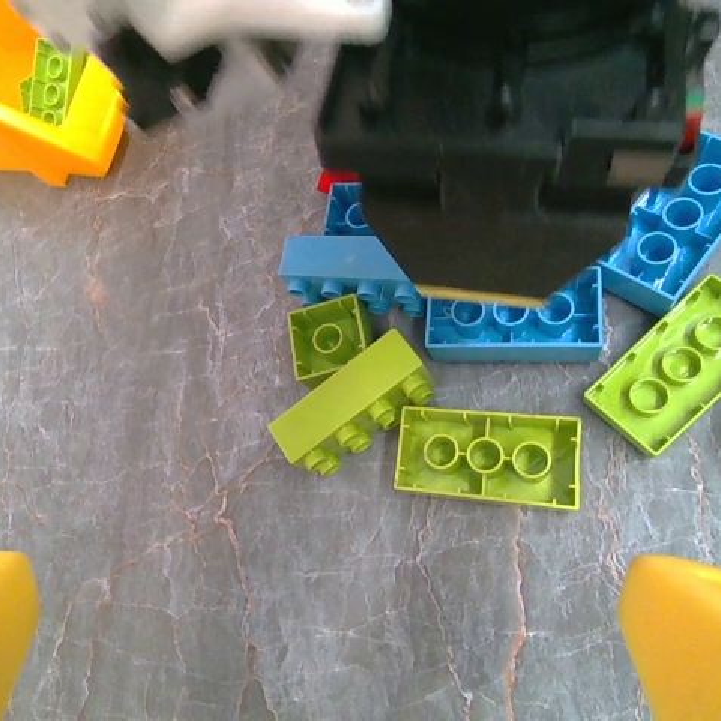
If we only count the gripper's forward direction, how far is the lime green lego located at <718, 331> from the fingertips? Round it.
0.13 metres along the approach axis.
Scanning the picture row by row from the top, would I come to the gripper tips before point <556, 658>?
Yes.
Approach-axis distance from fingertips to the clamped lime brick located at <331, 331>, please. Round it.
About 0.16 metres, forward only.
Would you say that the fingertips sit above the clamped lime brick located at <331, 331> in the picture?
No.
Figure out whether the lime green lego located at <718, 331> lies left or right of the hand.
It's right for the lime green lego located at <718, 331>.
